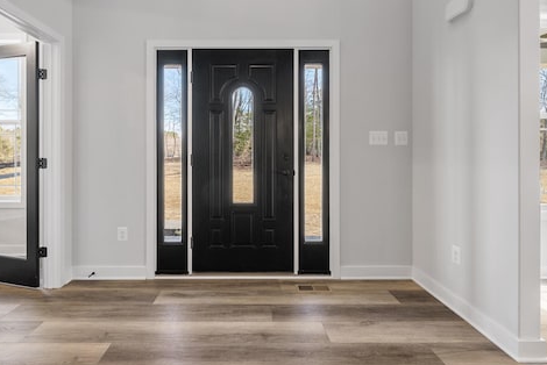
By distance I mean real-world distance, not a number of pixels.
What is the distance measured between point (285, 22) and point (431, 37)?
1245 mm

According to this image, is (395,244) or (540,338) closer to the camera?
(540,338)

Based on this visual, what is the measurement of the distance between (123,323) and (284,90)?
2372 mm

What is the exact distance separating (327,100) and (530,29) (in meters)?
1.82

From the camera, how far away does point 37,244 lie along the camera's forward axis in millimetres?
3581

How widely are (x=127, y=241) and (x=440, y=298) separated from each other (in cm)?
268

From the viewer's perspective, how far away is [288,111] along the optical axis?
397 centimetres

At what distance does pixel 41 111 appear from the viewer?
139 inches

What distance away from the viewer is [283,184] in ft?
13.2

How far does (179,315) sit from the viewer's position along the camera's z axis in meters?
3.03

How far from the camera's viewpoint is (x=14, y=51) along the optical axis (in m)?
3.55

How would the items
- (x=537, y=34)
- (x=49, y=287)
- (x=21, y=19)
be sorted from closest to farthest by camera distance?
1. (x=537, y=34)
2. (x=21, y=19)
3. (x=49, y=287)

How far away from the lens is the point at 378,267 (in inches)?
159

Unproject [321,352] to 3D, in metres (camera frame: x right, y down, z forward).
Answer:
(0.27, 0.96, 2.50)

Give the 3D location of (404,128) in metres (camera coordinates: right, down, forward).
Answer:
(1.18, -0.49, 3.98)

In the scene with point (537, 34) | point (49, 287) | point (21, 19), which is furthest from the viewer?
point (49, 287)

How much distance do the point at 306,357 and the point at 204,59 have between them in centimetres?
268

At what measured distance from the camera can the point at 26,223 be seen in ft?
11.8

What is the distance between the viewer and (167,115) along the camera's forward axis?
394cm

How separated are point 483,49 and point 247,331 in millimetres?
2324

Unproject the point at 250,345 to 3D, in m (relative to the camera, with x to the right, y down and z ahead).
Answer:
(-0.14, 0.96, 2.57)

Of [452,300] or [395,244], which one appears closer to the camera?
[452,300]

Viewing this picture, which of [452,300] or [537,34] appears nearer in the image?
[537,34]
